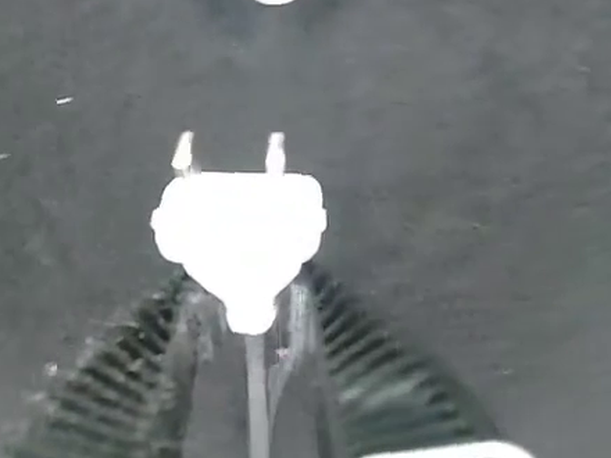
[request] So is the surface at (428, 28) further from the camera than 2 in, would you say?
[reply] yes
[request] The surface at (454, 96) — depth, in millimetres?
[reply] 148 mm
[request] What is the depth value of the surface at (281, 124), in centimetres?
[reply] 14.8 cm
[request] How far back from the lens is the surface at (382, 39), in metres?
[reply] 0.140 m
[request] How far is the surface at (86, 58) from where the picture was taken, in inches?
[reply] 5.3 in
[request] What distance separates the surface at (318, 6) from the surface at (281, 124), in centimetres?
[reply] 2.8 cm
